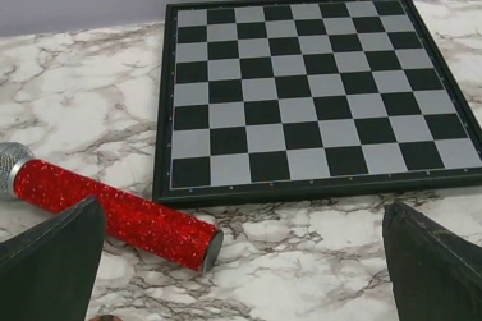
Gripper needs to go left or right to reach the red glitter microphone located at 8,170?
Left, no doubt.
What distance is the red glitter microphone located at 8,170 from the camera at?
Roughly 429 millimeters from the viewpoint.
